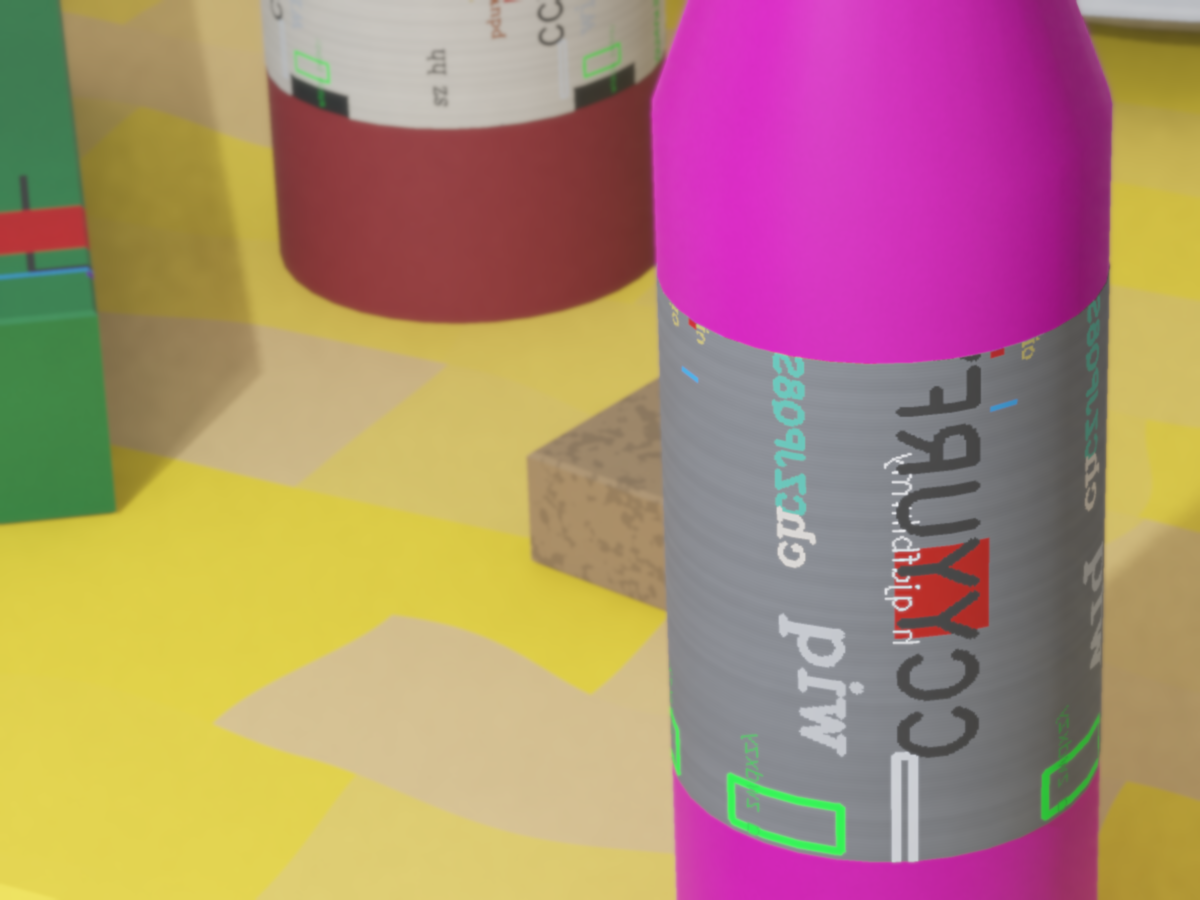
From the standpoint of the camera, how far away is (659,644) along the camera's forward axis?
749 mm

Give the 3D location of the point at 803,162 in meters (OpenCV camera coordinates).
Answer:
(0.025, -0.036, 0.573)

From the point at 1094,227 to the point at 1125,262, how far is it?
0.281 m

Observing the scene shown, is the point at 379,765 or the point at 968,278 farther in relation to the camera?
the point at 379,765

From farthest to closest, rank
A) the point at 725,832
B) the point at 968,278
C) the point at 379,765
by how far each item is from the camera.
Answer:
1. the point at 379,765
2. the point at 725,832
3. the point at 968,278

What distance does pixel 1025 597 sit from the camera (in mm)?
604

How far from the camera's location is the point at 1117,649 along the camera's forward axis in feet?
2.438

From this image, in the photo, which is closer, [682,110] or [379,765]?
[682,110]

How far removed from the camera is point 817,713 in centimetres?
60.8

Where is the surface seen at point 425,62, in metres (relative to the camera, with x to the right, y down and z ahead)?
(-0.032, -0.070, 0.832)

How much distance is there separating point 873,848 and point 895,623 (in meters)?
0.035

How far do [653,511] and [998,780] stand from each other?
14.6cm

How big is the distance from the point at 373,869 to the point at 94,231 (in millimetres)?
240

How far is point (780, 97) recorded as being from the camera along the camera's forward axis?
0.573 metres

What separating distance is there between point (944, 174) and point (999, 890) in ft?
0.355

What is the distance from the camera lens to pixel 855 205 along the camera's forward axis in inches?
22.53

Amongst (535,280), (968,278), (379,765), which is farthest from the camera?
(535,280)

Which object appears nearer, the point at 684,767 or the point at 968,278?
the point at 968,278

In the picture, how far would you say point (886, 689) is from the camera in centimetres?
60.4

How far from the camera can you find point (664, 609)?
2.486 ft

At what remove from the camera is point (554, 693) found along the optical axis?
73.7cm

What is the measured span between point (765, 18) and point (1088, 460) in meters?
0.078

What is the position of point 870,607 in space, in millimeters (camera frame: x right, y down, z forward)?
(35, 21, 599)
